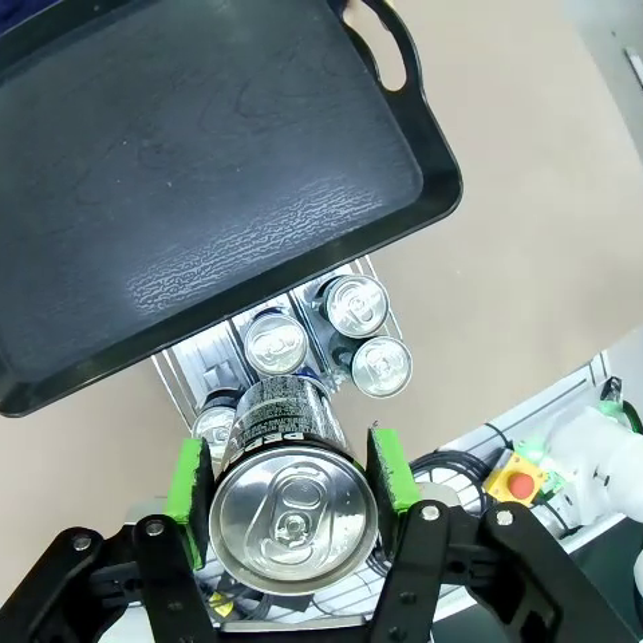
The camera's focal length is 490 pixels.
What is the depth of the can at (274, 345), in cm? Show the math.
Physical size ≈ 5.0 cm
Opposite edges: (261, 373), (289, 317)
Apparent size = √((289 − 261)² + (373 − 317)²) = 63 px
Distance = focal length × physical size ÷ apparent size = 490 × 5.0 ÷ 63 = 38.9 cm
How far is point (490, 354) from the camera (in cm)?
52.8
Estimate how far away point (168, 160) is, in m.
0.33
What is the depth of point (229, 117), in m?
0.33
